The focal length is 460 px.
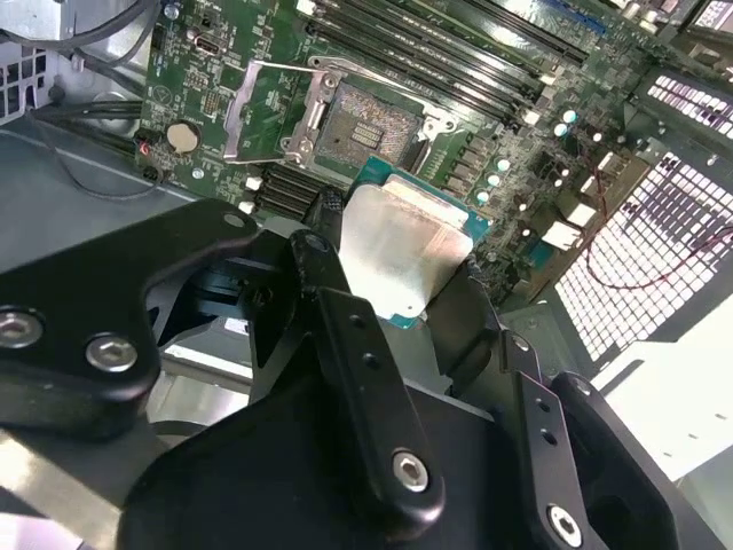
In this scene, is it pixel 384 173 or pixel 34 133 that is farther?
pixel 34 133

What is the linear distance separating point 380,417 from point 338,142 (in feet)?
0.85

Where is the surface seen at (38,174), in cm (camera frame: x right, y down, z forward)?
(-20.4, -6.2, 28.1)

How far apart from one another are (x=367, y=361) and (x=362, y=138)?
24.6cm

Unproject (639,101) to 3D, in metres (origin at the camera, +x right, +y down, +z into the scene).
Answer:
(0.170, -0.106, 0.278)

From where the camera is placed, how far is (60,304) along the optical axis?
6.3 centimetres

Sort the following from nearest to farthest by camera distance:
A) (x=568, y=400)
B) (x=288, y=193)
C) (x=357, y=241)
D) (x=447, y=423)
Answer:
(x=447, y=423) < (x=568, y=400) < (x=357, y=241) < (x=288, y=193)

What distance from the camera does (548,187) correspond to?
1.056ft

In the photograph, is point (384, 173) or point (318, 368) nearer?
point (318, 368)

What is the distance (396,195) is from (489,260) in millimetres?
231

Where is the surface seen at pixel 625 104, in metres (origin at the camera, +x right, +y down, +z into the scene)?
(0.168, -0.108, 0.288)

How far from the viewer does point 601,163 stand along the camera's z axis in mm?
295

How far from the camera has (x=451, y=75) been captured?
279 millimetres

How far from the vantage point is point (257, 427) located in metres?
0.07

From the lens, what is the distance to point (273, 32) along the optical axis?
0.883 ft

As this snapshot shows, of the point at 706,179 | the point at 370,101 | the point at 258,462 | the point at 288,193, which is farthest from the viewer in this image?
the point at 288,193

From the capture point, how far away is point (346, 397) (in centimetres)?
6.9

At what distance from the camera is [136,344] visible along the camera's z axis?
6.3 cm

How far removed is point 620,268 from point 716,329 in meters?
0.07

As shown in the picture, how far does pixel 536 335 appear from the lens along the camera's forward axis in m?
0.30

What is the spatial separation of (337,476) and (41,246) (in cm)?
24.1

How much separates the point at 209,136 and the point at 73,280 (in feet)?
0.87

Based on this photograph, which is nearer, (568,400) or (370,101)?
(568,400)
